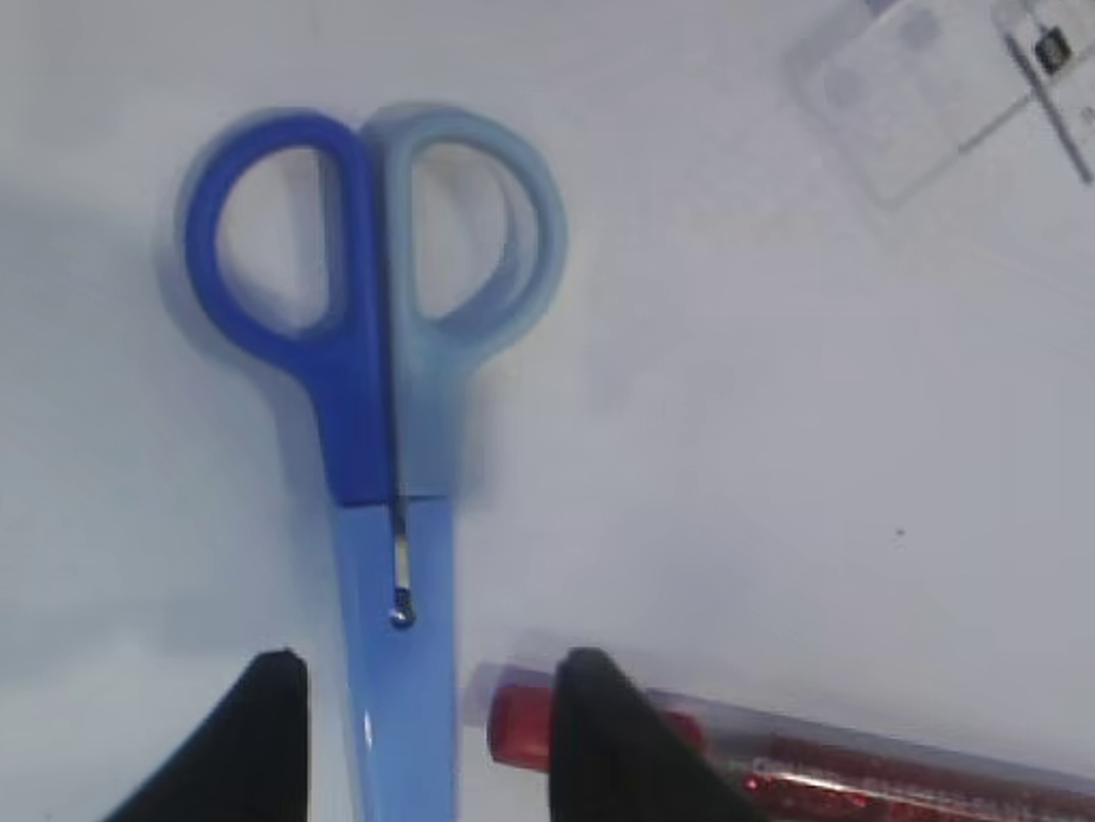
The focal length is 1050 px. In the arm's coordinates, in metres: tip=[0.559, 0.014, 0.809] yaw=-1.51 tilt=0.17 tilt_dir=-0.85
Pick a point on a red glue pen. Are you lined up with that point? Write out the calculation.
Red glue pen: at (818, 776)
Spot straight below the gripper: (395, 587)
Offset right in the image ≈ 0.070 m
Offset up in the image ≈ -0.035 m
Image right, in the arm's axes = (cos(yaw), sin(yaw)) = (cos(-1.51), sin(-1.51)) = (0.061, -0.998)
Image up, in the arm's axes = (-sin(yaw), cos(yaw)) = (0.998, 0.061)
Move = offset right · image right + offset up · image up = 0.070 · (0.061, -0.998) + (-0.035) · (0.998, 0.061) = (-0.031, -0.072) m
Goal = tip + move = (0.559, 0.014) + (-0.031, -0.072) = (0.528, -0.058) m
Distance to move = √((-0.031)² + (-0.072)²) = 0.078 m
Lined up (within 0.02 m)? 0.078 ≥ 0.02, so no
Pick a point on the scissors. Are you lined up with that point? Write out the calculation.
Scissors: at (385, 370)
Spot straight below the gripper: (395, 587)
Offset right in the image ≈ -0.002 m
Offset up in the image ≈ 0.033 m
Image right, in the arm's axes = (cos(yaw), sin(yaw)) = (cos(-1.51), sin(-1.51)) = (0.061, -0.998)
Image up, in the arm's axes = (-sin(yaw), cos(yaw)) = (0.998, 0.061)
Move = offset right · image right + offset up · image up = -0.002 · (0.061, -0.998) + 0.033 · (0.998, 0.061) = (0.033, 0.004) m
Goal = tip + move = (0.559, 0.014) + (0.033, 0.004) = (0.592, 0.018) m
Distance to move = √(0.033² + 0.004²) = 0.033 m
Lined up (within 0.02 m)? 0.033 ≥ 0.02, so no
